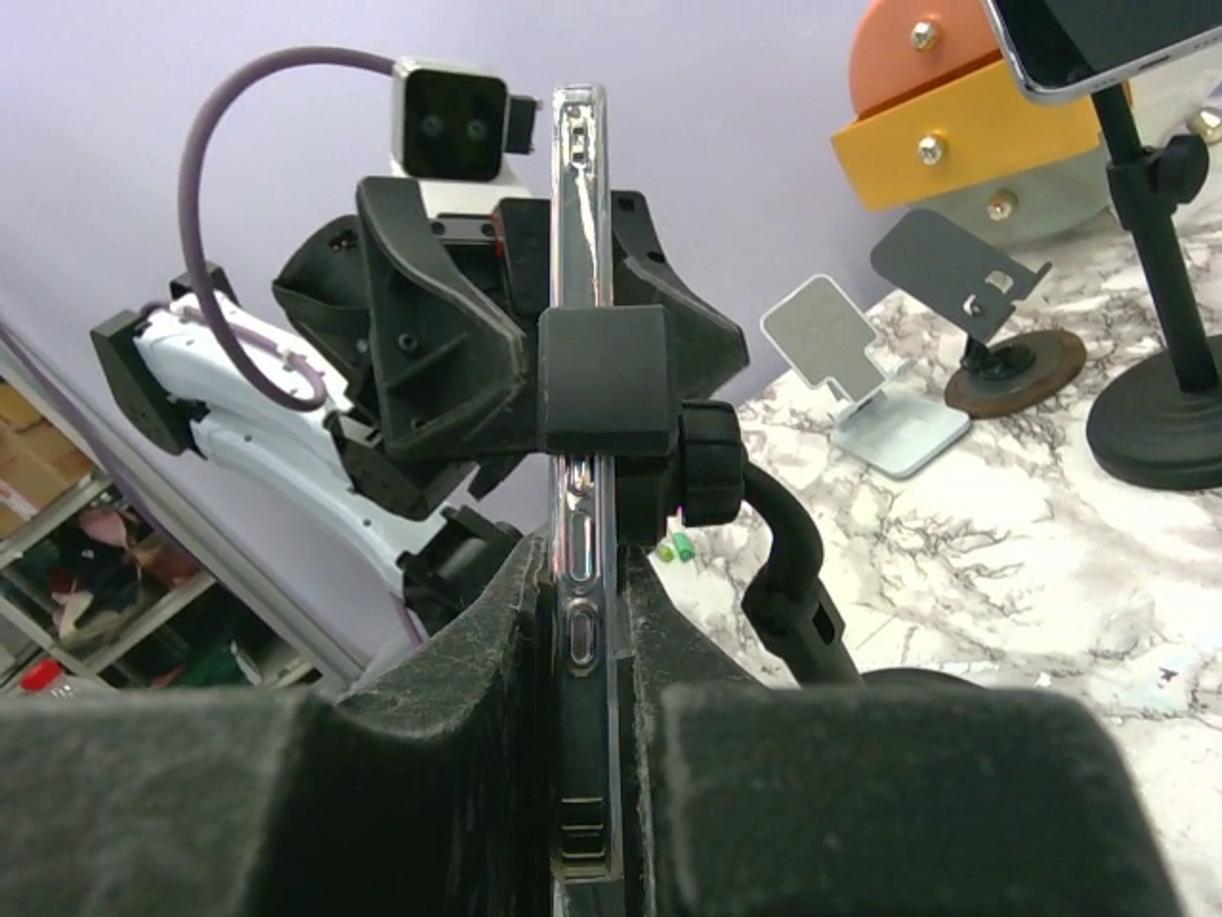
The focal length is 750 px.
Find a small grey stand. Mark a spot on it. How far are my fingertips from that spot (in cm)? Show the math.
Where the fingertips would meet: pixel (587, 562), depth ≈ 14.9 cm
Small grey stand: pixel (898, 430), depth ≈ 54.7 cm
Ahead = object depth - fingertip depth = 54.7 - 14.9 = 39.8 cm
Right of the fingertips ≈ 21.2 cm
Down from the fingertips ≈ -4.4 cm
Total distance = √(ahead² + right² + down²) = √(39.8² + 21.2² + (-4.4)²) = 45.3 cm
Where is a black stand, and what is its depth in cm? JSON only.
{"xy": [1156, 421], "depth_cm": 38.2}
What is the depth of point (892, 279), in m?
0.495
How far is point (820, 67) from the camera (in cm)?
75.4
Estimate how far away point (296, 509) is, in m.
0.787
